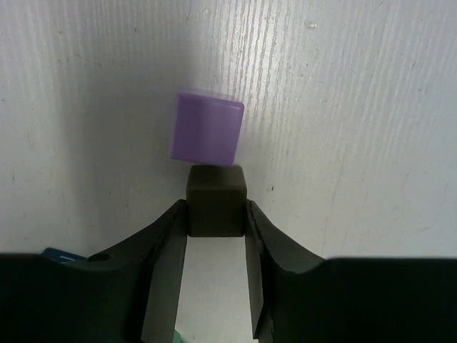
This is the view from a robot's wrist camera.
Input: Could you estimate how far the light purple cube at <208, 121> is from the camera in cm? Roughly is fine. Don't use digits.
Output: twelve centimetres
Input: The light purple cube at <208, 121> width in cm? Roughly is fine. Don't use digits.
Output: three centimetres
